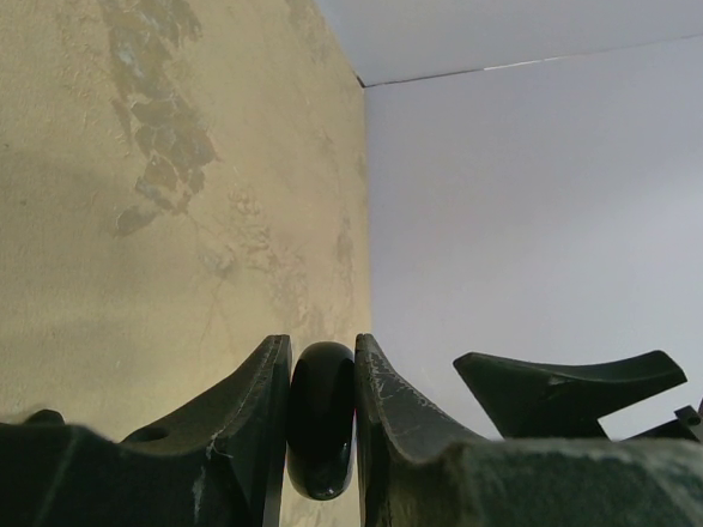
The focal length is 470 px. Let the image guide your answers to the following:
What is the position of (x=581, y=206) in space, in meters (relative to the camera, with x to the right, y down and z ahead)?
(0.371, -0.092, 0.752)

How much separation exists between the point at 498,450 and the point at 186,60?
332mm

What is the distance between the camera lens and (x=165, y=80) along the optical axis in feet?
0.93

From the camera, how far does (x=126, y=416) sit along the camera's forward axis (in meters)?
0.24

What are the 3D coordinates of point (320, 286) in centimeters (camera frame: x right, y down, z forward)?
(-3.6, 2.7, 54.6)

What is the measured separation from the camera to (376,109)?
2.810 ft

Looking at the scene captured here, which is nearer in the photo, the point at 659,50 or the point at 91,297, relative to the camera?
the point at 91,297

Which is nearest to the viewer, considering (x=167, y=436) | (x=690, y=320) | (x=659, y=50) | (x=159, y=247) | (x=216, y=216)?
(x=167, y=436)

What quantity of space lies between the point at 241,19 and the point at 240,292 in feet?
0.74

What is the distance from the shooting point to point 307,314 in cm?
50.1

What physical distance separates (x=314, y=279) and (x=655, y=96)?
63.5cm

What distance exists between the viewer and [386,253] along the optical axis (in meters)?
0.82

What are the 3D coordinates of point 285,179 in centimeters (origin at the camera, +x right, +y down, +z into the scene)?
(-6.5, -8.3, 45.9)

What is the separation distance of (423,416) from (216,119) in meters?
0.31

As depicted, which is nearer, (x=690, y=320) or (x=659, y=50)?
(x=690, y=320)

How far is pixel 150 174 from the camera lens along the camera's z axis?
265 mm

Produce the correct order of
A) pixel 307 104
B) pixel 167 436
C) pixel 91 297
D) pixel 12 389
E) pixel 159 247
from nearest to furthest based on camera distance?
pixel 167 436, pixel 12 389, pixel 91 297, pixel 159 247, pixel 307 104

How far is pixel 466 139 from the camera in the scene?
31.92 inches

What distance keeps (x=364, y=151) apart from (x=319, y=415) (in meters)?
0.73

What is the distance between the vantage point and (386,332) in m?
0.81

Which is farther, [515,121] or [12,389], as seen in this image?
[515,121]

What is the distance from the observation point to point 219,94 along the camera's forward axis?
13.58 inches

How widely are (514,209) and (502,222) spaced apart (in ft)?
0.10
